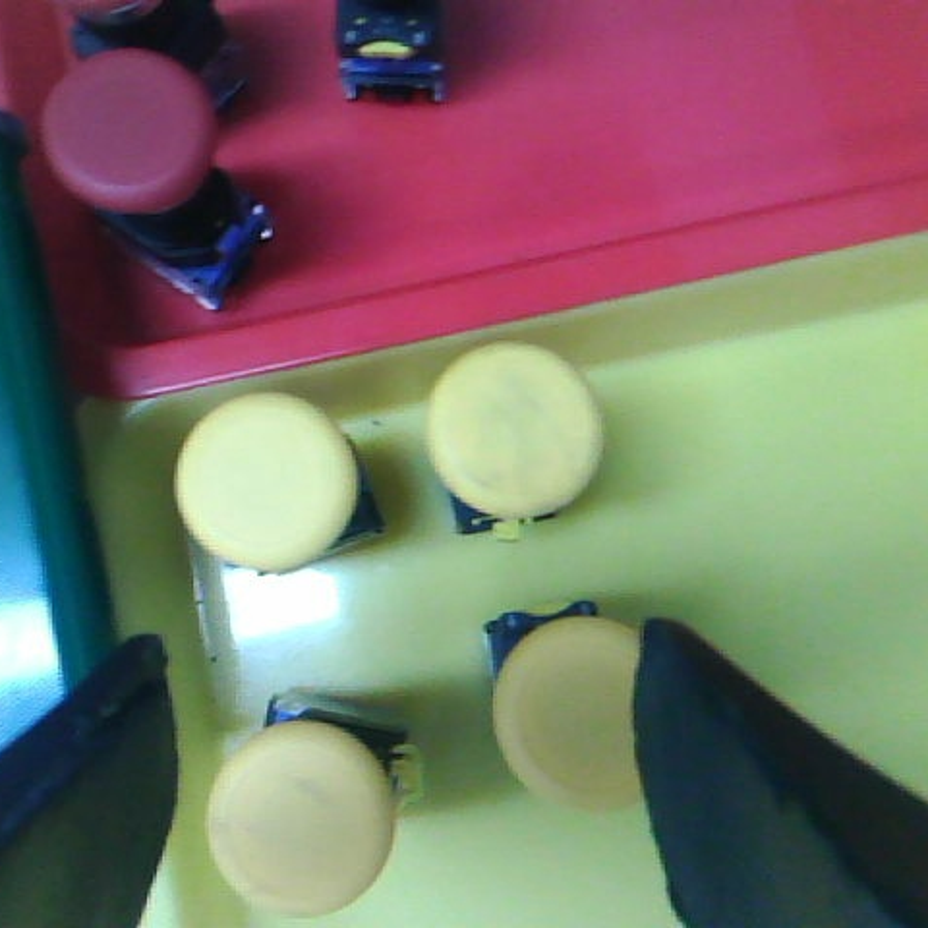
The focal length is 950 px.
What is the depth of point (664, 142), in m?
0.293
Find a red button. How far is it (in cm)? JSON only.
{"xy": [126, 116], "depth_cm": 21.5}
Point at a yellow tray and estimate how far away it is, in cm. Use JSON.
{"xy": [805, 493], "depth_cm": 27.6}
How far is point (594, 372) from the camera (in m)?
0.283
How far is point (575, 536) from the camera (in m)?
0.276
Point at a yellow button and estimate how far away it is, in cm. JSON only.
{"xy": [302, 811], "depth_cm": 19.5}
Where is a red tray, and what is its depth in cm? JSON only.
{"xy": [625, 145], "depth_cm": 29.3}
